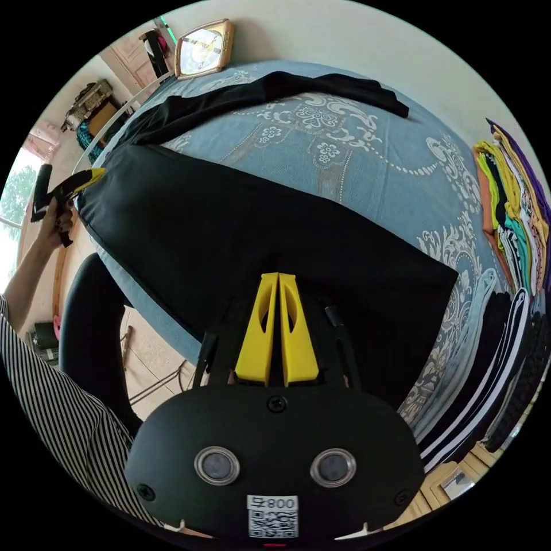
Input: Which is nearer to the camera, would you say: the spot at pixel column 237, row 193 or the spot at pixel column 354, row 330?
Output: the spot at pixel column 354, row 330
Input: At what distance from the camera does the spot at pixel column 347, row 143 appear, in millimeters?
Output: 235 millimeters
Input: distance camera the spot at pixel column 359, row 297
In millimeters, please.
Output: 198 millimeters
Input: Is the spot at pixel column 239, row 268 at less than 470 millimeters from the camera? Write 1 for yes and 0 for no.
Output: 1
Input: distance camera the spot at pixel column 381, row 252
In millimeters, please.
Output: 204 millimeters
